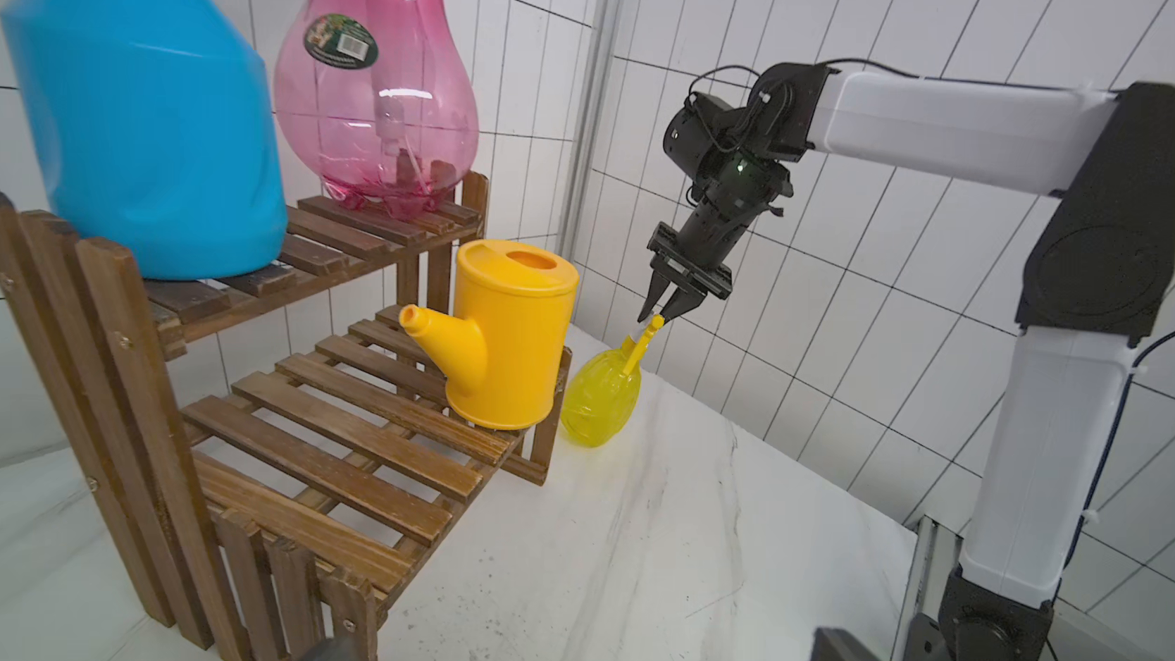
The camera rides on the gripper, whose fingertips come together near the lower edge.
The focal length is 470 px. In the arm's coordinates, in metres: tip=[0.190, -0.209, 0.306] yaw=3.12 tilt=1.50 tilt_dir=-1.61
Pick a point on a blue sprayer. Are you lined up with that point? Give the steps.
Blue sprayer: pixel (143, 84)
Spot straight below the gripper: below the picture
Gap right in the picture ≈ -0.183 m
Gap up in the picture ≈ 0.164 m
Picture right, in the arm's axes = (cos(yaw), sin(yaw)) = (cos(3.12), sin(3.12)) = (-1.000, 0.022)
Picture up, in the arm's axes = (-sin(yaw), cos(yaw)) = (-0.022, -1.000)
Move = gap right * picture right + gap up * picture up = -0.183 * (-1.000, 0.022) + 0.164 * (-0.022, -1.000) = (0.179, -0.168) m
Target = tip + move = (0.190, -0.209) + (0.179, -0.168) = (0.369, -0.377) m
Length of the move = sqrt(0.179^2 + (-0.168)^2) = 0.245 m
Lined up (within 0.02 m)? 0.245 >= 0.02, so no
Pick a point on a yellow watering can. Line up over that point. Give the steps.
Yellow watering can: pixel (495, 345)
Spot straight below the gripper: below the picture
Gap right in the picture ≈ -0.035 m
Gap up in the picture ≈ 0.259 m
Picture right, in the arm's axes = (cos(yaw), sin(yaw)) = (cos(3.12), sin(3.12)) = (-1.000, 0.022)
Picture up, in the arm's axes = (-sin(yaw), cos(yaw)) = (-0.022, -1.000)
Move = gap right * picture right + gap up * picture up = -0.035 * (-1.000, 0.022) + 0.259 * (-0.022, -1.000) = (0.029, -0.260) m
Target = tip + move = (0.190, -0.209) + (0.029, -0.260) = (0.219, -0.469) m
Length of the move = sqrt(0.029^2 + (-0.260)^2) = 0.262 m
Lined up to begin with (within 0.02 m)? 0.262 >= 0.02, so no
